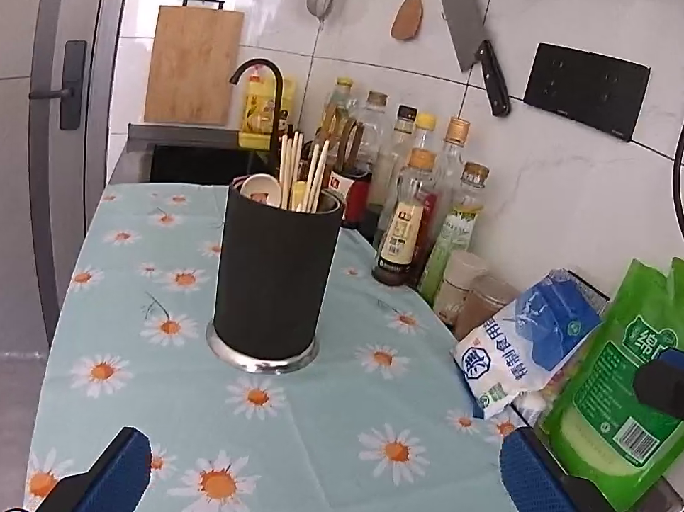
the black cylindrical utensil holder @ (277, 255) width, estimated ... 10.0 centimetres
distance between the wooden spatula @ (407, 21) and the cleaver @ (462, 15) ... 18.2 centimetres
